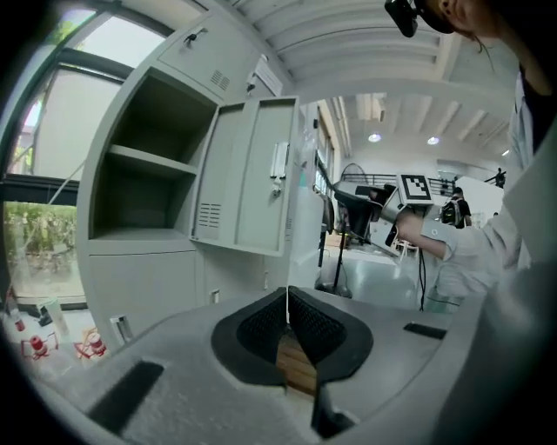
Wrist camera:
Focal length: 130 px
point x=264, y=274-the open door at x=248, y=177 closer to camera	open door at x=248, y=177
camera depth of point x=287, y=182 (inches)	11.1
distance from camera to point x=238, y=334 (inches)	2.1
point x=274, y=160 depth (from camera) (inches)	11.4
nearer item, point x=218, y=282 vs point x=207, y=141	point x=207, y=141
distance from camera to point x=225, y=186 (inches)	12.3
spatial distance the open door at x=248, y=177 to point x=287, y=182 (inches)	3.9
